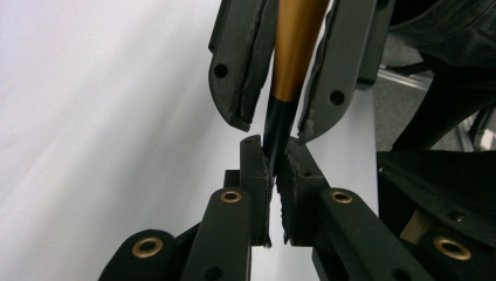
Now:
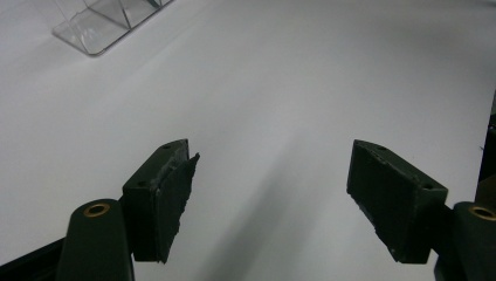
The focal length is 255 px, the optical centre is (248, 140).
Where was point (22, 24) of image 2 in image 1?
out of view
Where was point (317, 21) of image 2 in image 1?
[182, 153]
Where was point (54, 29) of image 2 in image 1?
out of view
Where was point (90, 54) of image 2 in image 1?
out of view
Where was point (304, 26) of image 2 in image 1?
[167, 167]
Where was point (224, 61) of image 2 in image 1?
[58, 269]
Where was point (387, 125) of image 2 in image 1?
out of view
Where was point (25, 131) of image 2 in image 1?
out of view
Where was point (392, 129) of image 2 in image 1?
out of view
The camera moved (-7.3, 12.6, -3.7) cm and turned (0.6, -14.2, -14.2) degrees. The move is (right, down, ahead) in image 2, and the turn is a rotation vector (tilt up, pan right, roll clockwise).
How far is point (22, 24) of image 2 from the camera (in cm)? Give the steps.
Match in image 1: out of view, so can't triangulate
Depth by eye ≈ 23.1 cm
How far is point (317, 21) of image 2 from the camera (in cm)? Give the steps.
Match in image 1: (182, 153)
Lens distortion: small
Corrected for the turn = (182, 153) rotated by (-0.6, 14.2, 14.2) degrees = (245, 147)
Shift in y = 147 - 21 = 126 px
Pixels from centre = 147 - 140 = 7 px
Depth = (focal length * move down - pixels from centre * move ahead) / shift = (255 * 12.6 - 7 * (-3.7)) / 126 = (3213 - (-25.9)) / 126 = 3238.9 / 126 = 25.7 cm
